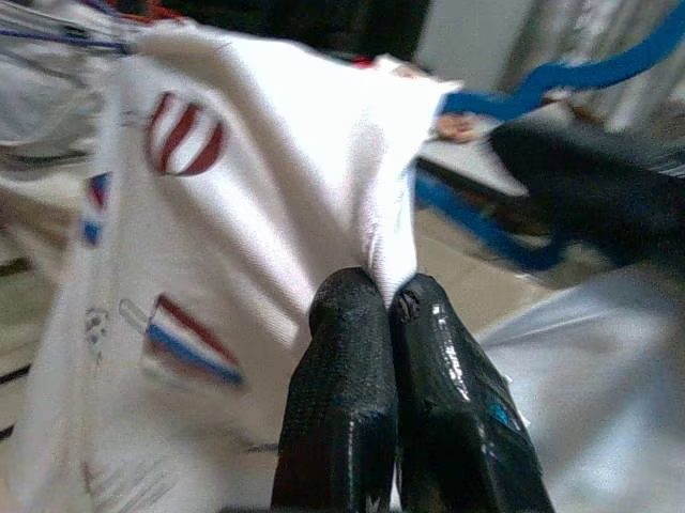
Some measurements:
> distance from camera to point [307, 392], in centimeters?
~6.3 centimeters
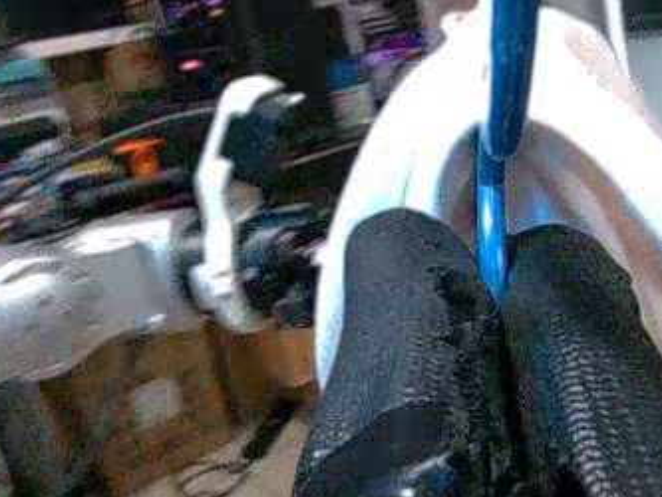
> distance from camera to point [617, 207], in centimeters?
~10.3 centimeters
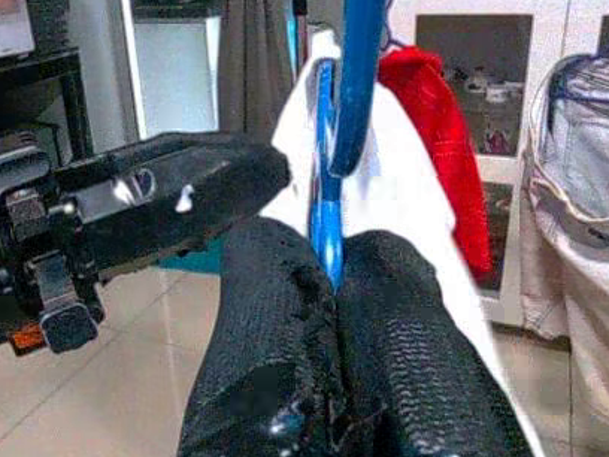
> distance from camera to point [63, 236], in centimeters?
~16.2 centimeters
